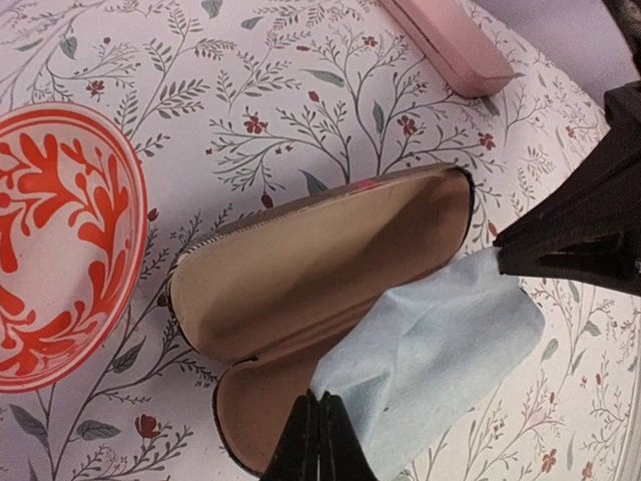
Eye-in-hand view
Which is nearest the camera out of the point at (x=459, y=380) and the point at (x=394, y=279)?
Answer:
The point at (x=459, y=380).
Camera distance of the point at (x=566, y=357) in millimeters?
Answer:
Approx. 198 mm.
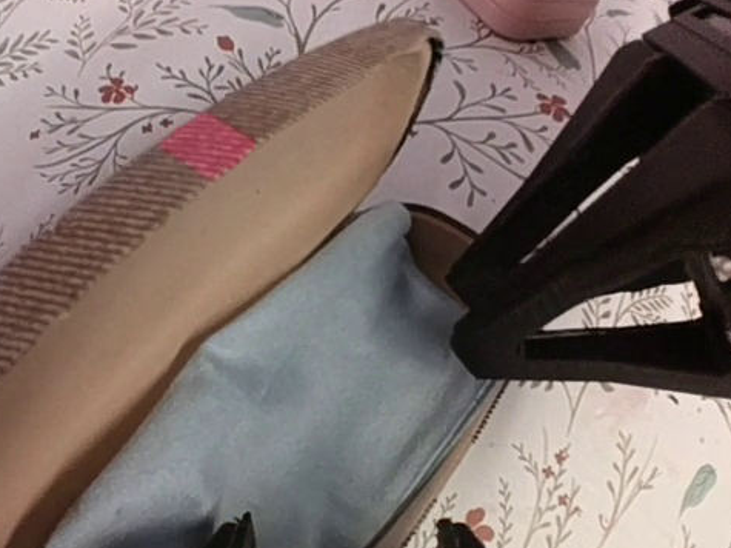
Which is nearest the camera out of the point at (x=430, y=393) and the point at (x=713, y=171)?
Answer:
The point at (x=713, y=171).
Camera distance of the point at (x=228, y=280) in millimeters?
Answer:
Approx. 104 mm.
